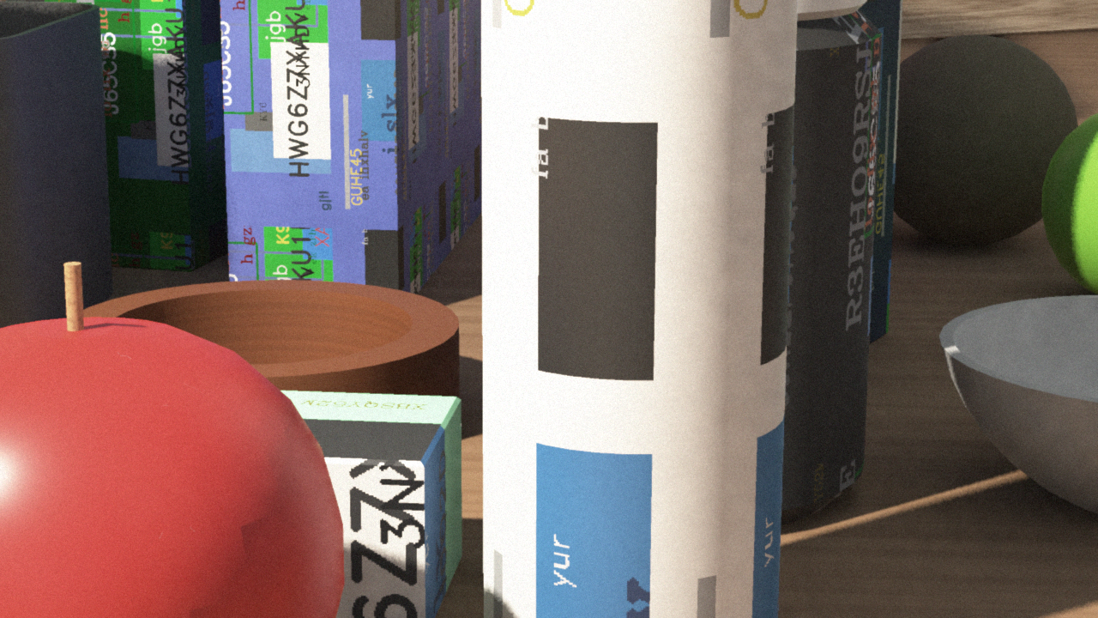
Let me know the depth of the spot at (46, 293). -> Around 589 millimeters.
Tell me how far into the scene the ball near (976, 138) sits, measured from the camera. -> Depth: 693 millimeters.
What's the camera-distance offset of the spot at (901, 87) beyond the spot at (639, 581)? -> 361 millimeters behind.
